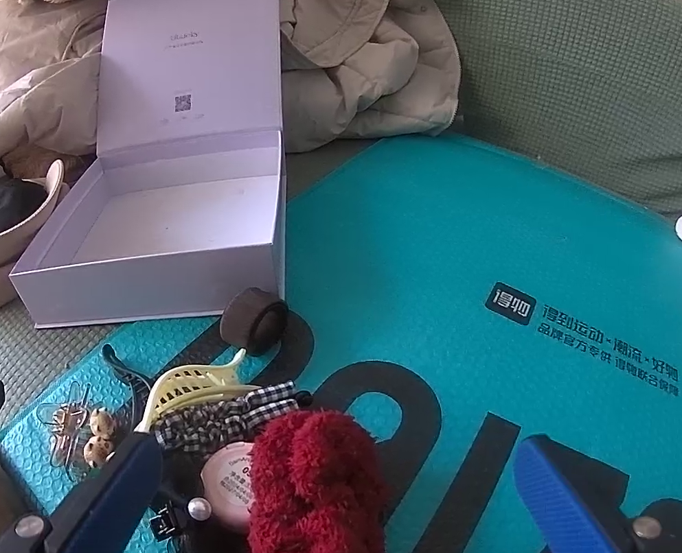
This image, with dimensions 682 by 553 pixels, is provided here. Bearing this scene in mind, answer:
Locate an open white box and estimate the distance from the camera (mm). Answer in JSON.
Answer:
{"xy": [162, 235], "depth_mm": 390}

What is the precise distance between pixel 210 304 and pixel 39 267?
17.2 cm

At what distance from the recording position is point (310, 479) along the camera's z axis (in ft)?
0.54

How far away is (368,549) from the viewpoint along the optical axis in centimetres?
15.3

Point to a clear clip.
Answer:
[80,427]

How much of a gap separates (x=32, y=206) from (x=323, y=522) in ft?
1.39

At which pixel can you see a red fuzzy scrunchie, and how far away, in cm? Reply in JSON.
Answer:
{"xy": [316, 516], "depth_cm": 15.2}

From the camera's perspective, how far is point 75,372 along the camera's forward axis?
26.4 cm

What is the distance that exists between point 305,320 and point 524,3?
540 mm

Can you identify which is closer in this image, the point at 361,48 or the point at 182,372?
the point at 182,372

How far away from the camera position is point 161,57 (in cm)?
42.1

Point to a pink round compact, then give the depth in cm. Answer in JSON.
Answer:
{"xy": [226, 486], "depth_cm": 19.1}

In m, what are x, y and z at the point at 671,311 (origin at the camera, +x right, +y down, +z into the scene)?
(0.328, 0.027, 0.324)

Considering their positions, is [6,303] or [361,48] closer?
[6,303]

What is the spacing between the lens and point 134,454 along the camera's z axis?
0.09 metres

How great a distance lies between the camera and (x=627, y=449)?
22.2cm

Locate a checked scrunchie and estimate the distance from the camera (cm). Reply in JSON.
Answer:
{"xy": [231, 414], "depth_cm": 22.3}

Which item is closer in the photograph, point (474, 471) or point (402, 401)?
point (474, 471)

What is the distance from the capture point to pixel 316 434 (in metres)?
0.18

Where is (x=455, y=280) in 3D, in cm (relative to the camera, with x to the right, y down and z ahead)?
(9.7, 0.2, 34.8)

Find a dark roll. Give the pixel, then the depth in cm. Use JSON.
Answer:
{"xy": [255, 321], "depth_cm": 26.2}

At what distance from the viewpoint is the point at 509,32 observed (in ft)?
1.67

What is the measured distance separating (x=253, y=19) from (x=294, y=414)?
445 mm
